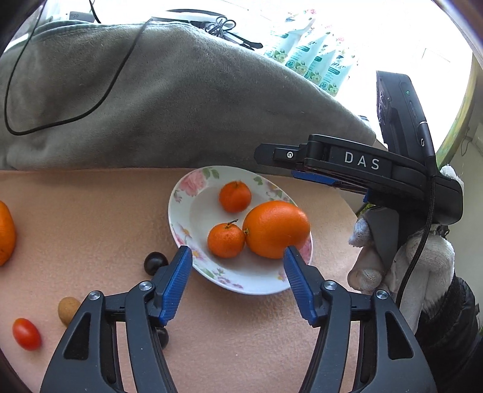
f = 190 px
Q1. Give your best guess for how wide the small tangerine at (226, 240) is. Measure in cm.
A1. 4cm

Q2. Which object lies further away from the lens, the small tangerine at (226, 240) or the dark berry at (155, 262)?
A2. the small tangerine

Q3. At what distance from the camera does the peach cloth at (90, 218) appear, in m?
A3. 0.15m

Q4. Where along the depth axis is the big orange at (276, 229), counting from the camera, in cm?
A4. 18cm

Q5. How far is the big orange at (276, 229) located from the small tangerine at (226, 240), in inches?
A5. 2in

